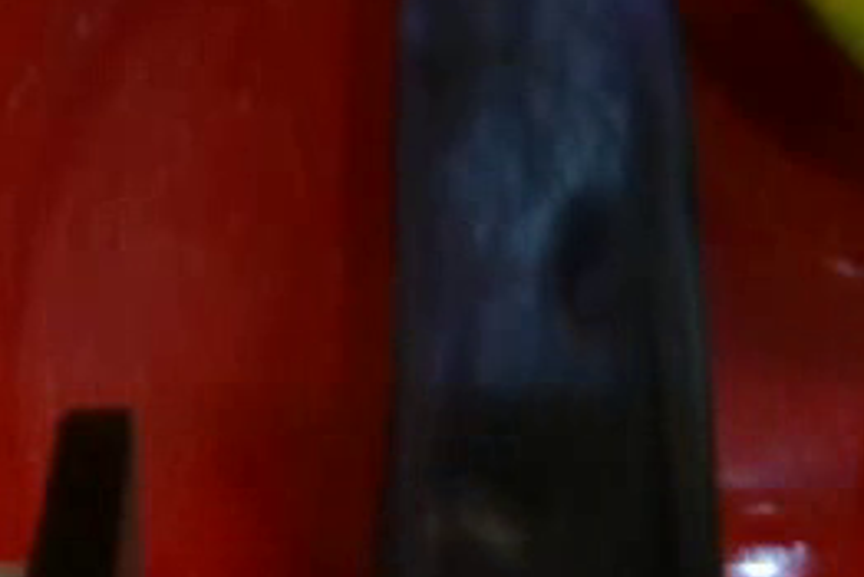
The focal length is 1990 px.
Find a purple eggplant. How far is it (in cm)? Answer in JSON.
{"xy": [535, 321], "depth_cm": 20.1}
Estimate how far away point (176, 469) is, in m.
0.24
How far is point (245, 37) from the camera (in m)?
0.25
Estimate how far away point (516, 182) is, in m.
0.20
